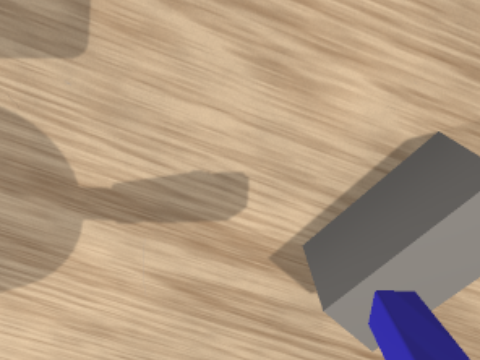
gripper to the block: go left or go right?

right

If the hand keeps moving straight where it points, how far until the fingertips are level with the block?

5.0 cm

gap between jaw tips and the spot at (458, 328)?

19.5 cm

